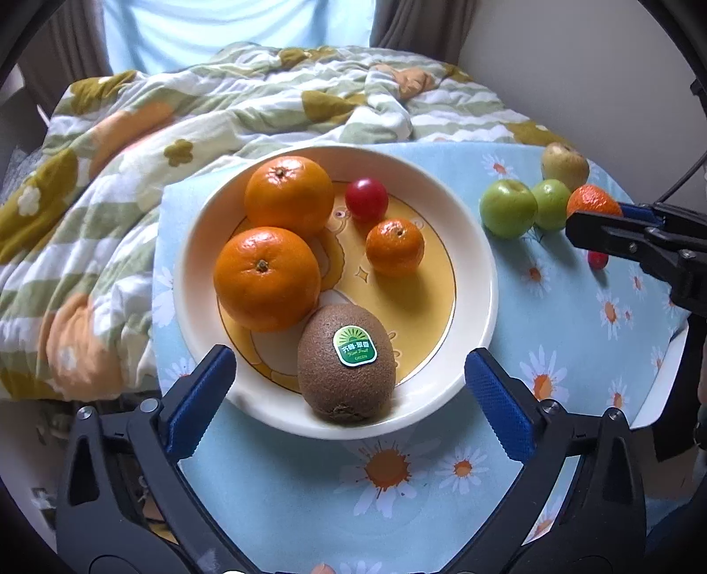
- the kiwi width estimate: 4.6 centimetres
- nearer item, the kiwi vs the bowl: the kiwi
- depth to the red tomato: 18.2 centimetres
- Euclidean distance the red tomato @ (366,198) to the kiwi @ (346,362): 11.3 centimetres
